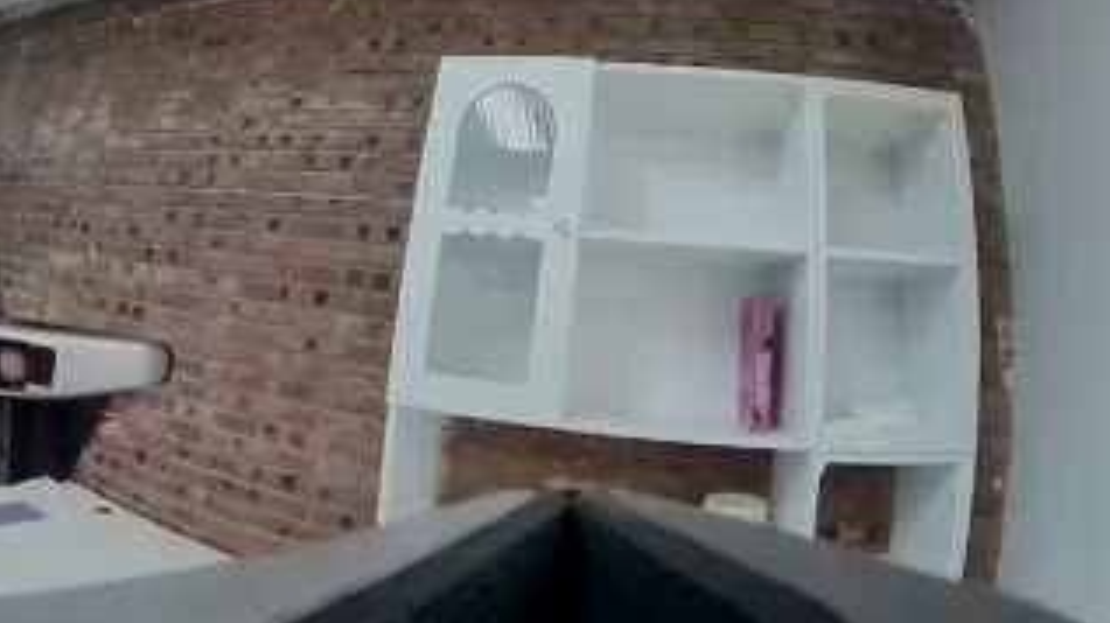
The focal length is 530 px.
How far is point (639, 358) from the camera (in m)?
1.06
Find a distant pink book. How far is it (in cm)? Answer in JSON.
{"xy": [761, 365], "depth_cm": 88.8}
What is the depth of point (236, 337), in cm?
120.9
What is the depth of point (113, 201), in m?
1.34
